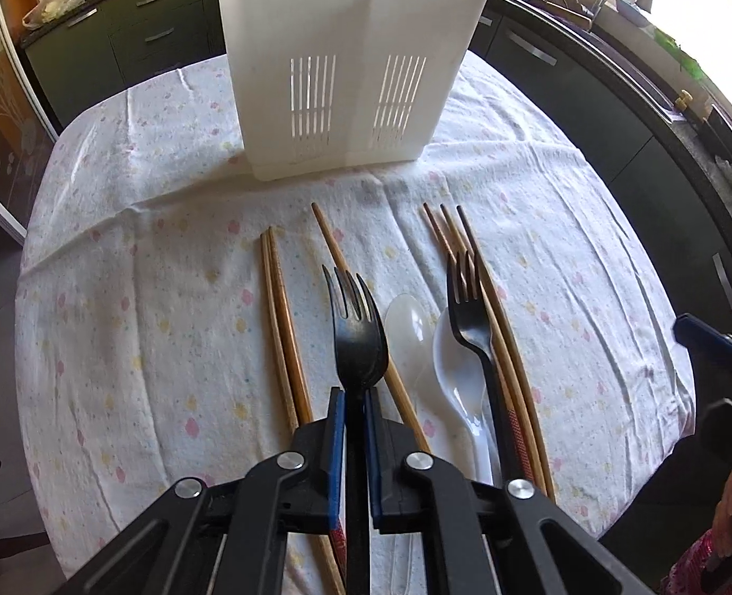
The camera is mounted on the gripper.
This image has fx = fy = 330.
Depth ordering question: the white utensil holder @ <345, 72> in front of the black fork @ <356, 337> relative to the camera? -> No
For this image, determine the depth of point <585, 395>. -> 0.187 m
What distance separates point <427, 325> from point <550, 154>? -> 0.252 m
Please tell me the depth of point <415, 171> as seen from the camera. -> 0.230 m
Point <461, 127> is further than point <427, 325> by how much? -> 0.086 m
